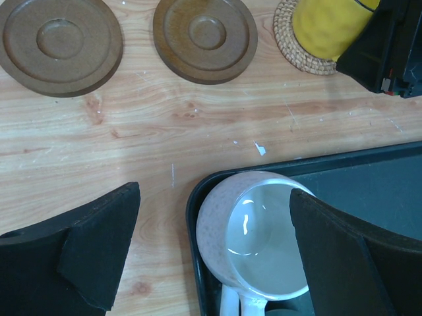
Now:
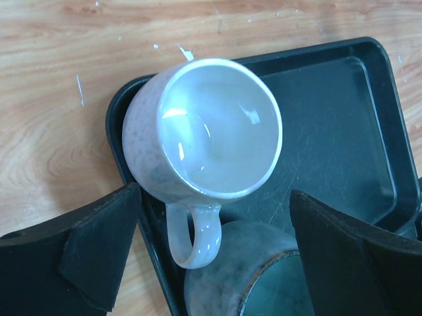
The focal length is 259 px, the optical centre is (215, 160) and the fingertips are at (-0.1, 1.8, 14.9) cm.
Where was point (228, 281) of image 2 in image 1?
out of view
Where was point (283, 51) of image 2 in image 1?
[350, 152]
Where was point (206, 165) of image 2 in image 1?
[263, 250]
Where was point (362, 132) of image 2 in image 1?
out of view
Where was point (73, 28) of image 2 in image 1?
[175, 129]
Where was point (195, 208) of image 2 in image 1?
[244, 299]
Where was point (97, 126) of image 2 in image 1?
[180, 204]
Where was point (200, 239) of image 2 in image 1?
out of view
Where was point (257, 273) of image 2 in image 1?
out of view
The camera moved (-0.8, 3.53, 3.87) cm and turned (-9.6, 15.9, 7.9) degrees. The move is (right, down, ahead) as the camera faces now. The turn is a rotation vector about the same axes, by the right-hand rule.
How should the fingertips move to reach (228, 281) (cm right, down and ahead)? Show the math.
Same point in image 1: out of view, so can't triangulate
Depth ≈ 15.6 cm
Right of the camera = (x - centre x) * depth / focal length = (228 - 215) * 15.6 / 259 = 0.8 cm
Down from the camera = (y - centre y) * depth / focal length = (281 - 160) * 15.6 / 259 = 7.3 cm
From the fingertips = (right, down, depth) - fingertips = (0.8, 7.3, 15.6) - (-0.1, 1.8, 14.9) = (0.9, 5.5, 0.7) cm
Between the fingers? no
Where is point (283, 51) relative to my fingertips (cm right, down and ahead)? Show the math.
Same point in image 1: (350, 152)
Lens distortion: small
With the camera's turn undone = (350, 152) rotated by (9.6, -15.9, -7.9) degrees = (265, 98)
Parallax in y = 98 - 51 = 47 px
Pixels from centre = 98 - 160 = -62 px
Depth = (focal length * move down - pixels from centre * move ahead) / parallax = (259 * 3.53 - (-62) * 3.87) / 47 = (914.27 - (-239.94)) / 47 = 1154.21 / 47 = 24.6 cm
Right of the camera = (x - centre x) * depth / focal length = (283 - 215) * 24.6 / 259 = 6.5 cm
Down from the camera = (y - centre y) * depth / focal length = (51 - 160) * 24.6 / 259 = -10.4 cm
From the fingertips = (right, down, depth) - fingertips = (6.5, -10.4, 24.6) - (-0.1, 1.8, 14.9) = (6.6, -12.2, 9.7) cm
Between the fingers? no
